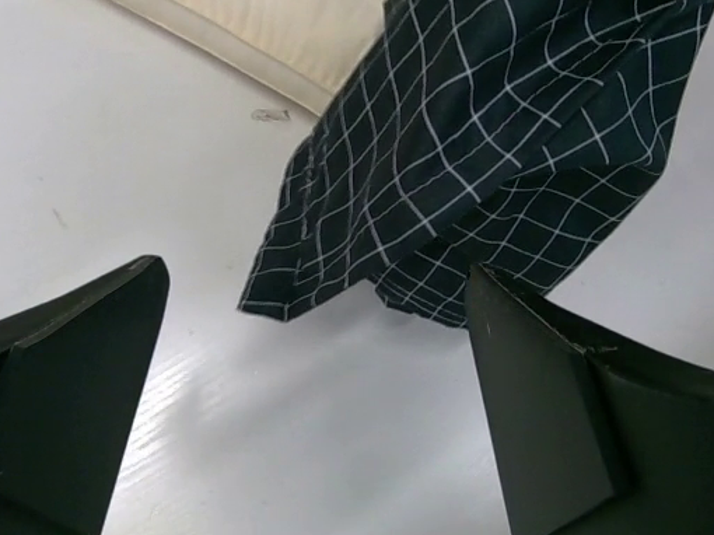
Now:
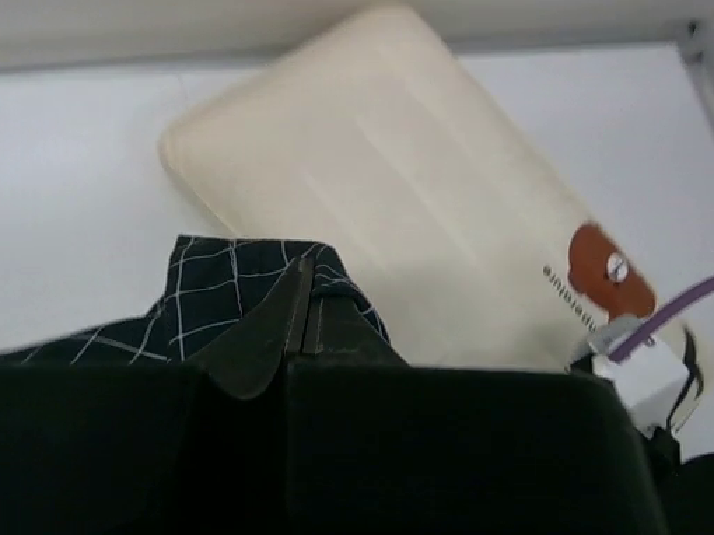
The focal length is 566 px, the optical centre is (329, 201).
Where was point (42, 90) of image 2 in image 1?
out of view
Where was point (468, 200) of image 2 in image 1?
out of view
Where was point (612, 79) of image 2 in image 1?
out of view
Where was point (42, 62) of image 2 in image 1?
out of view
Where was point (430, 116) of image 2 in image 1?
out of view
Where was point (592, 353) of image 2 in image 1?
out of view
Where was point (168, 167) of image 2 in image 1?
out of view
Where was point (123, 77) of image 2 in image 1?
out of view
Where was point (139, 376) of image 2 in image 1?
on the gripper
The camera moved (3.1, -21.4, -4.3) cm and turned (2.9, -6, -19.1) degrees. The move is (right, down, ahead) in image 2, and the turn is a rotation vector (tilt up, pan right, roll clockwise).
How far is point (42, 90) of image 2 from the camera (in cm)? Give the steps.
In image 1: out of view, so can't triangulate
Estimated depth ~ 50.1 cm
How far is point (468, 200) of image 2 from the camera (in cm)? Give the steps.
In image 1: out of view, so can't triangulate
Estimated depth ~ 49.8 cm
